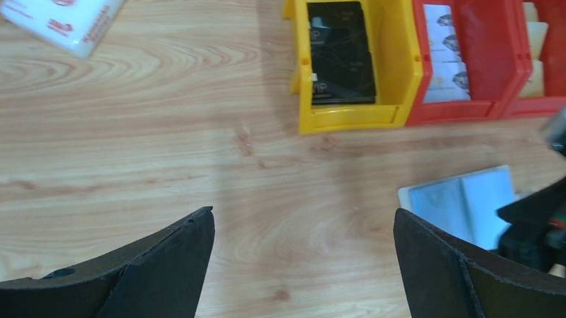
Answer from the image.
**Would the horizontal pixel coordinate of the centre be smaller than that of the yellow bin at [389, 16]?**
Yes

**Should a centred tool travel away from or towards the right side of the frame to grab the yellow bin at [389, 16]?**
Towards

